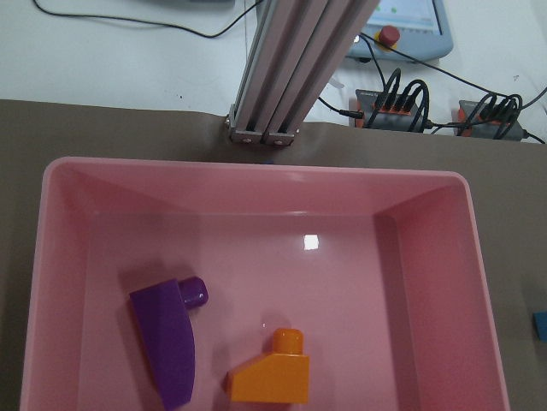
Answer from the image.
Camera distance of point [129, 358]? Reply in plain English. -> About 32.8 centimeters.
What's the distance from my viewpoint to point [96, 130]? Reply in plain English. -> Looks like 37.7 centimeters.
What is the distance between point [461, 169] and point [96, 130], measured point to point? Reply in plain English. -> The distance is about 40.3 centimeters.
does point [226, 347] sit closer to the lens than point [461, 169] does -> Yes
What's the length of the vector from point [288, 366] to point [129, 358]? Reply in plain English. -> About 13.1 centimeters apart.
Would point [486, 237] be more than 90 centimeters from the camera in this shot? -> No
Depth reading at point [288, 366]? Reply in plain English. -> Close to 32.8 centimeters.
What depth does the camera see point [69, 118] at? Reply in plain English. -> 37.4 centimeters from the camera.
